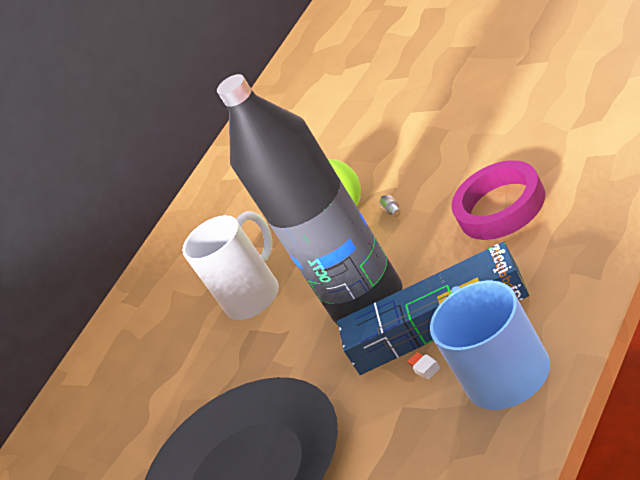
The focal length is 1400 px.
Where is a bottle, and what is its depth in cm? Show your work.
Pixel: (305, 202)
Opposite edges: (263, 215), (334, 171)
Span in pixels = sqrt((334 - 263)^2 + (215 - 171)^2) = 84 px
True span: about 8.5 cm
Distance from the camera = focal length * true span / span in pixels = 1400 * 8.5 / 84 = 141.7 cm
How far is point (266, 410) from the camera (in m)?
1.476
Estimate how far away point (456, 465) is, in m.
1.305
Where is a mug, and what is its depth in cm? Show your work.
Pixel: (233, 264)
Opposite edges: (210, 219), (270, 302)
Span in pixels = sqrt((270 - 210)^2 + (302 - 219)^2) = 102 px
True span: about 12.0 cm
Distance from the camera = focal length * true span / span in pixels = 1400 * 12.0 / 102 = 164.7 cm
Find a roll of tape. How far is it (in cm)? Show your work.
Pixel: (506, 216)
Opposite edges: (457, 220), (539, 179)
Span in pixels = sqrt((539 - 457)^2 + (220 - 179)^2) = 92 px
True span: about 10.0 cm
Distance from the camera = focal length * true span / span in pixels = 1400 * 10.0 / 92 = 152.2 cm
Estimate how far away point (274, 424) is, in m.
1.461
